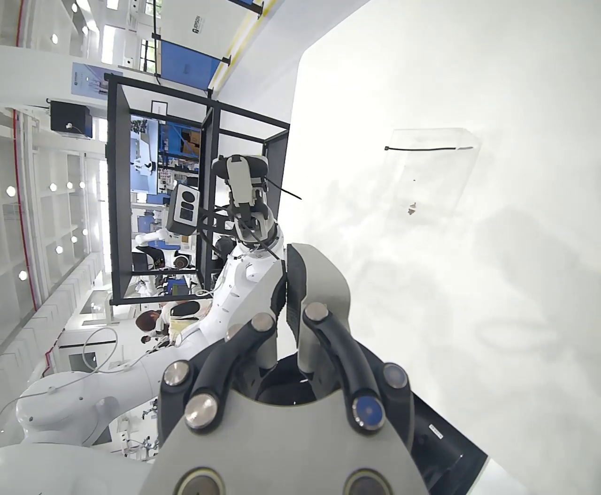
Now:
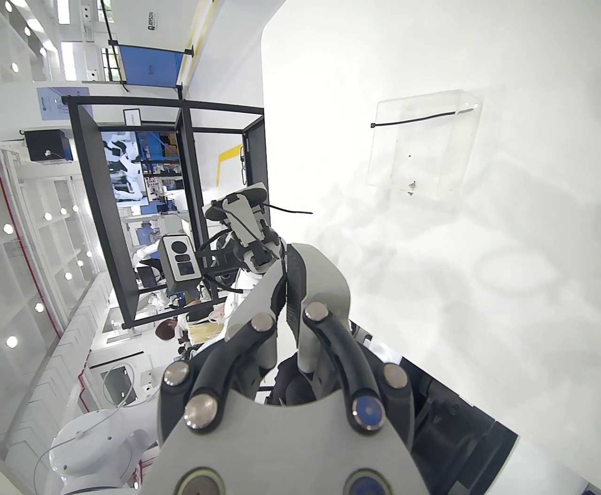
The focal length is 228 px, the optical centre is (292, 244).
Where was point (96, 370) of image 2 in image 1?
[65, 351]
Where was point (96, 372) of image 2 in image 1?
[64, 353]
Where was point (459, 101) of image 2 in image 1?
[461, 138]
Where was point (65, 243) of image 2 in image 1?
[63, 217]
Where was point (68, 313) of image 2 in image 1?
[50, 287]
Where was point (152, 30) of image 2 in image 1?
[196, 33]
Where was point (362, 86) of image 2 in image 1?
[382, 115]
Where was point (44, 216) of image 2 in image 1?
[49, 186]
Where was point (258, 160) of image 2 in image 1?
[275, 169]
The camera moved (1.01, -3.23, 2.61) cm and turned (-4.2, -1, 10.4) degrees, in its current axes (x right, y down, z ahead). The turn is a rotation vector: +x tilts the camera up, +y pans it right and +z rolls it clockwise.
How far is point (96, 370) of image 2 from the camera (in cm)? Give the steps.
In image 1: (65, 351)
Lens distortion: too large to triangulate
Estimated depth ≈ 388.0 cm
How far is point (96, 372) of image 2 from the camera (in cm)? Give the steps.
In image 1: (64, 353)
Lens distortion: too large to triangulate
Estimated depth ≈ 387.5 cm
